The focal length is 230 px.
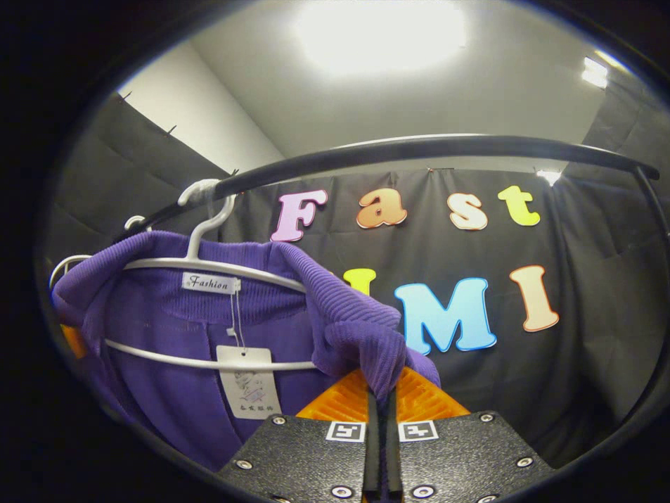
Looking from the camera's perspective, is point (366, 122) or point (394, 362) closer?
point (394, 362)

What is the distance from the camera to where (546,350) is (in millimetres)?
482

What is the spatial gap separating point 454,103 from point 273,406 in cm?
237.5

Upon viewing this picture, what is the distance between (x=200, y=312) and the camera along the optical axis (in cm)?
17.6

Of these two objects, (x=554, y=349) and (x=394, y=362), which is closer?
(x=394, y=362)

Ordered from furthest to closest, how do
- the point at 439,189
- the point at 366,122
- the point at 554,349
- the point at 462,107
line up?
the point at 366,122, the point at 462,107, the point at 439,189, the point at 554,349

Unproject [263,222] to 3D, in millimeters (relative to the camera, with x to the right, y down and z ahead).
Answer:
(-387, -174, 1170)

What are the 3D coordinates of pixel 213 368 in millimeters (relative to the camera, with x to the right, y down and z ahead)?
(-113, 111, 151)

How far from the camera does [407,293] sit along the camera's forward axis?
807 millimetres

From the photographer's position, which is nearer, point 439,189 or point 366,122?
point 439,189

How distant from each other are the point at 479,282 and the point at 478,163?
7.310 feet

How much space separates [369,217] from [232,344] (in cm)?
94.1

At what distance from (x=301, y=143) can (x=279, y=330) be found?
2516mm

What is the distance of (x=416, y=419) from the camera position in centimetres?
6.6

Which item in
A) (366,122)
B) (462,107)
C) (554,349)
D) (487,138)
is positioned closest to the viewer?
(487,138)

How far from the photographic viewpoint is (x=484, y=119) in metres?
1.487

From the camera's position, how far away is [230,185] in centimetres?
16.5

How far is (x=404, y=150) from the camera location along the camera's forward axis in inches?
4.60

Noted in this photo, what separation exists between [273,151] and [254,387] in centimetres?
253.4

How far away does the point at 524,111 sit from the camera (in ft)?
3.850

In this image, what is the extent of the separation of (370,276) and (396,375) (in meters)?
0.813

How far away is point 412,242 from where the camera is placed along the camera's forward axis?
0.912m

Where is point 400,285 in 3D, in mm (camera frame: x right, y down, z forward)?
(251, 149, 838)
